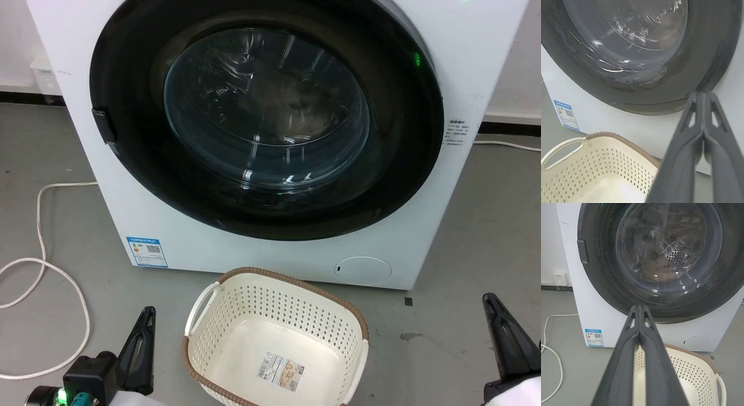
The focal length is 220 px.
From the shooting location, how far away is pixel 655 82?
17.87 inches

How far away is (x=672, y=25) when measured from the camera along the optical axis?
44.0 centimetres

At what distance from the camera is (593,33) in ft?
1.844

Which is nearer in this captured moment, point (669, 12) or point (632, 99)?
point (669, 12)

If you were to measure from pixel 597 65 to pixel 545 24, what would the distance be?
147mm

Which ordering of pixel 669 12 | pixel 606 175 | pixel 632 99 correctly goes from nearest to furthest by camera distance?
pixel 669 12 < pixel 632 99 < pixel 606 175

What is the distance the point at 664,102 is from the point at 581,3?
0.303 metres

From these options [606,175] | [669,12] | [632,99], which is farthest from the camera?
[606,175]

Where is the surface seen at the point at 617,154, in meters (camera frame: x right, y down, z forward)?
(-0.062, 0.142, 0.632)

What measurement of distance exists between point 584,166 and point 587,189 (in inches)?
2.80

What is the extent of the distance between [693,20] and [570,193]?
53.5cm

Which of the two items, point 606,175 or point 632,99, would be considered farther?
point 606,175

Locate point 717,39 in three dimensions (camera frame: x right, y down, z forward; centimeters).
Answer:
(11.5, -9.7, 32.0)

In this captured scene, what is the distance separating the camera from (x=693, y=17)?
33.5cm

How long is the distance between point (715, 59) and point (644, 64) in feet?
0.688

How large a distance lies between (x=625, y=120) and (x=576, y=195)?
0.229 meters

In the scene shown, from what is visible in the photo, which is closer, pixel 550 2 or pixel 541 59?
pixel 550 2

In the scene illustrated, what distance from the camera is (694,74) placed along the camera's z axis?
38.3cm

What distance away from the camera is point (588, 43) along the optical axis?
557 mm

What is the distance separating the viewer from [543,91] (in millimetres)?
1092

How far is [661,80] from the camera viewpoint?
44.2 cm

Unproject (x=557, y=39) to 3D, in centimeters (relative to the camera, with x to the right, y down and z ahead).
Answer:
(-19.1, -14.4, 55.6)

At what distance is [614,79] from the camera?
52.2cm
